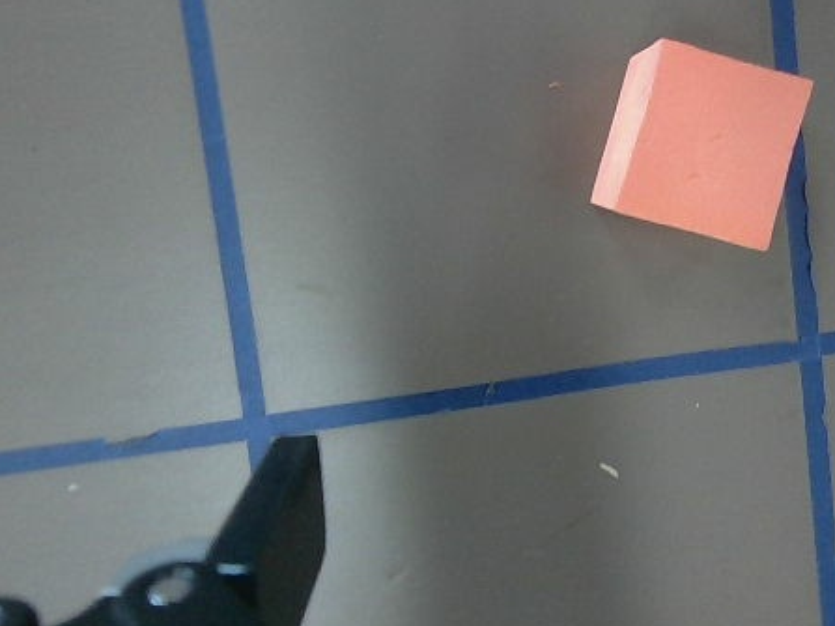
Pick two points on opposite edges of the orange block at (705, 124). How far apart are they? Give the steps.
Real size ≈ 6.2 cm
Endpoints: (678, 227), (724, 57)
Apparent size = sqrt((724 - 678)^2 + (227 - 57)^2) = 176 px
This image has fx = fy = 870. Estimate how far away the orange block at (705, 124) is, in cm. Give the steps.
Depth = focal length * real size / apparent size = 870 * 6.2 / 176 = 30.6 cm
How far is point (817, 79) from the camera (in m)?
0.37
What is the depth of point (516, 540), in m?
0.38
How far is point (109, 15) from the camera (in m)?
0.35
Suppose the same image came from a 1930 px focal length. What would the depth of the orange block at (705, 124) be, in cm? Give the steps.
Depth = focal length * real size / apparent size = 1930 * 6.2 / 176 = 68.0 cm
